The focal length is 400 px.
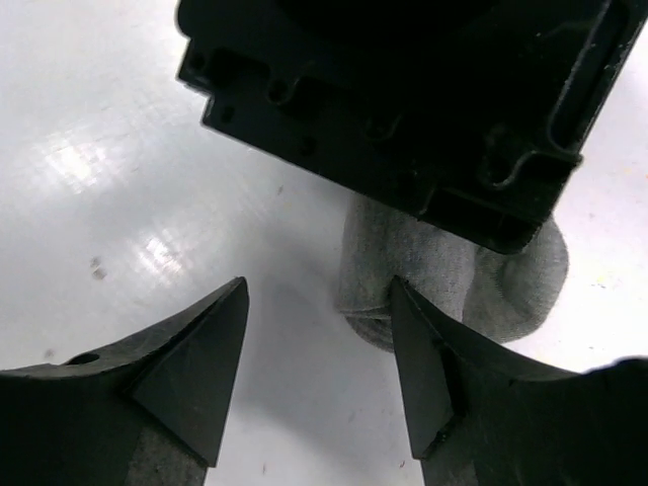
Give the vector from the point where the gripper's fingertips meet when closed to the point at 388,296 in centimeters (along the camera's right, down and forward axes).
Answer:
(2.6, 0.2, 0.1)

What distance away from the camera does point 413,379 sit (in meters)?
0.106

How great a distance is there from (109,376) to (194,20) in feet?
0.222

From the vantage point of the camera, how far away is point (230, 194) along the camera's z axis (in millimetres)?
173

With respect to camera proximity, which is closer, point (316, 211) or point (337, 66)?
point (337, 66)

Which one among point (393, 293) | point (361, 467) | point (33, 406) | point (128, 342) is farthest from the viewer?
point (361, 467)

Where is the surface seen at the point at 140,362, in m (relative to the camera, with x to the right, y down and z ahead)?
(-0.036, 0.023, 0.073)

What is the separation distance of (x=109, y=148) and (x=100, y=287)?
5.9 cm

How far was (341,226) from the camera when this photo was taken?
0.589ft

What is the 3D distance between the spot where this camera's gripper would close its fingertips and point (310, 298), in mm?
31

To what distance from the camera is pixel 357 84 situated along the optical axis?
2.59 inches

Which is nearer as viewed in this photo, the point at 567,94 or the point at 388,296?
the point at 567,94

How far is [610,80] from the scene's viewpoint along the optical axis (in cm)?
6.4

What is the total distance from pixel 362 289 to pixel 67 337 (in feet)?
0.415

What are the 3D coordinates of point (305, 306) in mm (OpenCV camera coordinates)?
(-12, 29, 179)

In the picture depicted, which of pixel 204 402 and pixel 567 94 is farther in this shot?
pixel 204 402

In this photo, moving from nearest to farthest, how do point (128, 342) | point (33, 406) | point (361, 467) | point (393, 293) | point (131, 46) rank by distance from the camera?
1. point (33, 406)
2. point (128, 342)
3. point (393, 293)
4. point (131, 46)
5. point (361, 467)

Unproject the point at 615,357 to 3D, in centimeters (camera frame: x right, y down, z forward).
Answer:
(14.4, 6.0, 20.1)

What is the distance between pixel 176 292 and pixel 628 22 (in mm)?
168

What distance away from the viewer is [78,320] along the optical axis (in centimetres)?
16.7

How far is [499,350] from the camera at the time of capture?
3.28 inches

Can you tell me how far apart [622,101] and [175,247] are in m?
0.224

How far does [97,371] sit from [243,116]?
5.3 centimetres

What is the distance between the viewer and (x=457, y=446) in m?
0.072

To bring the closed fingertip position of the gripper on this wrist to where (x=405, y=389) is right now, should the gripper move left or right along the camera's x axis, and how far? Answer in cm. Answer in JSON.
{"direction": "right", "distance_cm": 2.7}

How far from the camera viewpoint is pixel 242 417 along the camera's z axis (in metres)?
0.177

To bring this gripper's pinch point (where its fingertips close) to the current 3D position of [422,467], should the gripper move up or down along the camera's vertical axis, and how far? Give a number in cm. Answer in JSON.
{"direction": "down", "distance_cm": 3.7}
